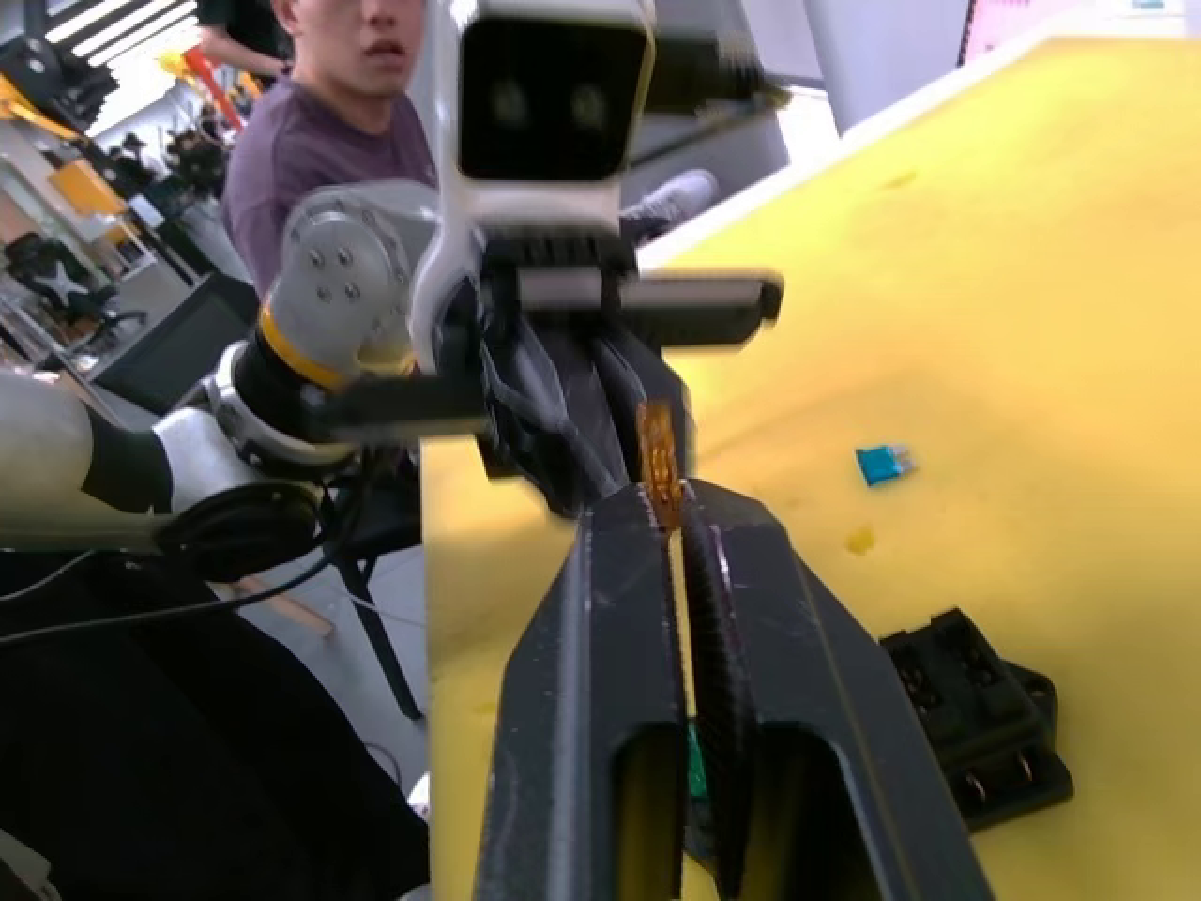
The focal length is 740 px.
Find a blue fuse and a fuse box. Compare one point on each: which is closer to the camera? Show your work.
Blue fuse: pixel (881, 464), depth ≈ 28.8 cm
Fuse box: pixel (976, 721), depth ≈ 17.8 cm
Comparison: 17.8 < 28.8
Closer to the camera: fuse box
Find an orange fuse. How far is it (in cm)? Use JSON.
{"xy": [661, 464], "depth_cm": 9.9}
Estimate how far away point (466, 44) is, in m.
0.149
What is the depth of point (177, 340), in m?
1.096
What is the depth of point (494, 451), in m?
0.180
